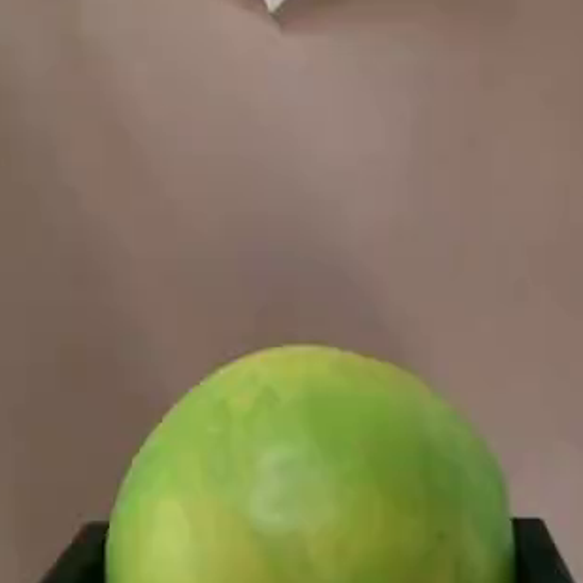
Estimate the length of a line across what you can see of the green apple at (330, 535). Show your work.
Physical span ≈ 6.9 cm
Opposite edges: (110, 535), (512, 535)
Span in the image = 512 − 110 = 402 px
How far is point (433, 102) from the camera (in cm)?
58.2
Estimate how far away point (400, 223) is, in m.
0.55
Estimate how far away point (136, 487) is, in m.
0.12
